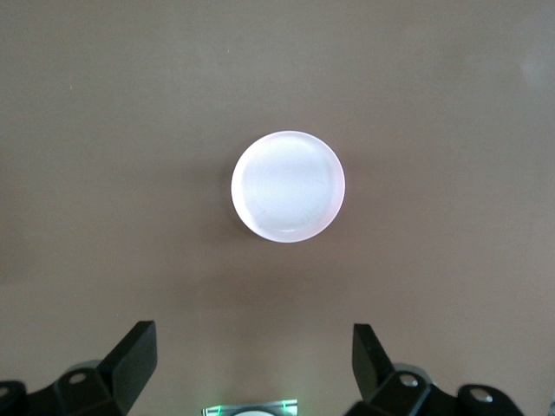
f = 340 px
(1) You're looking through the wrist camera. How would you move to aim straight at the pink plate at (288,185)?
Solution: Right: 3 cm / up: 5 cm.
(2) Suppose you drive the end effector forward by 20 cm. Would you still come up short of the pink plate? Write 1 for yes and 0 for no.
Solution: 1
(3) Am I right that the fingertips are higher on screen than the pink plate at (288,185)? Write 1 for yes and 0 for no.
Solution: 0.
